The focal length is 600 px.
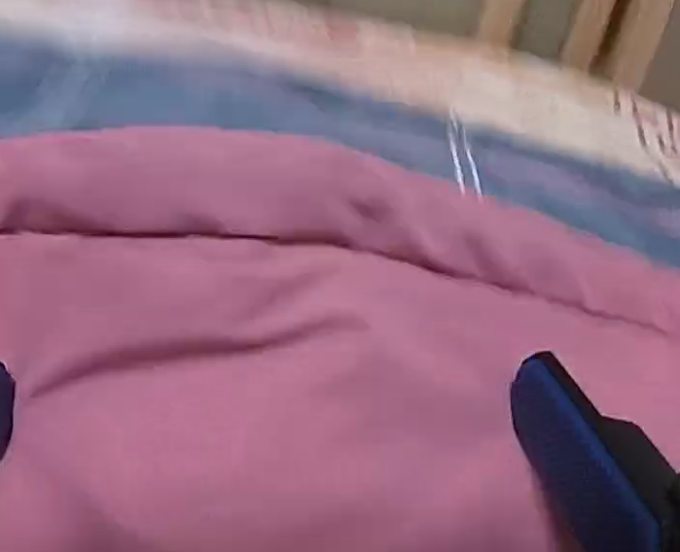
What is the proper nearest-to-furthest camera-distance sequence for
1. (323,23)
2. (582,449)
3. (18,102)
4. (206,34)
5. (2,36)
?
(582,449), (18,102), (2,36), (206,34), (323,23)

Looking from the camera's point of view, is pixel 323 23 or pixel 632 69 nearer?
pixel 323 23

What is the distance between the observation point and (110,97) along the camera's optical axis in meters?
0.392

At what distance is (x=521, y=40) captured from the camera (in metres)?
0.770

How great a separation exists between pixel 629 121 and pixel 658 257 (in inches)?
11.74

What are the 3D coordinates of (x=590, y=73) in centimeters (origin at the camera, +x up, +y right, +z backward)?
(29.0, 38.4, -81.0)

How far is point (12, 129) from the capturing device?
334 mm

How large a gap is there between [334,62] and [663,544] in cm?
56.2

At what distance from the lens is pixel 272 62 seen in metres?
0.528

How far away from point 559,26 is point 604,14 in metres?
0.073

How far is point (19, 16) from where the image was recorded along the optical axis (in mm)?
488

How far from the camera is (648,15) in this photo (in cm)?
70.9

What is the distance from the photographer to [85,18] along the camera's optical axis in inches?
20.36

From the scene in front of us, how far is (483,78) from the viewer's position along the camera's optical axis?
63.2 centimetres

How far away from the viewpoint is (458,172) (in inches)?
17.15

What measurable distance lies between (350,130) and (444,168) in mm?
75

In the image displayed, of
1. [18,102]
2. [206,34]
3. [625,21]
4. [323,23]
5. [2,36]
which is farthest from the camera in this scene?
[625,21]

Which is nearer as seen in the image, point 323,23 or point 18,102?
point 18,102

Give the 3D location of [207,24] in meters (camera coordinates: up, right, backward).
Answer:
(0.264, -0.137, -0.581)

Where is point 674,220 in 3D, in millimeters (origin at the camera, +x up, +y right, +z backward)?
(41, 309, -489)

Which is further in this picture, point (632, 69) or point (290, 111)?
point (632, 69)

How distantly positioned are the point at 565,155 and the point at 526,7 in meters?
0.331

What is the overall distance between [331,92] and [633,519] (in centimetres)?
47.0
